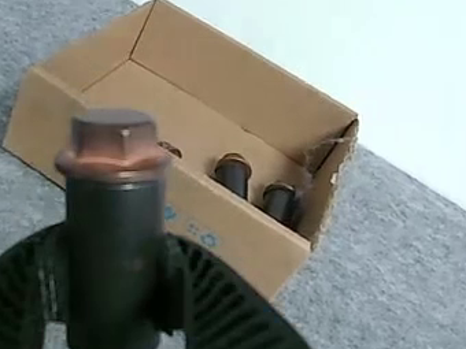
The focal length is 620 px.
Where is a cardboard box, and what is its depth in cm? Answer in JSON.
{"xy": [218, 99], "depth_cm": 41.1}
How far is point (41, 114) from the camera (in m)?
0.289
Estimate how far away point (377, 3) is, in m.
0.422
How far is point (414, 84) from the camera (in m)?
0.429
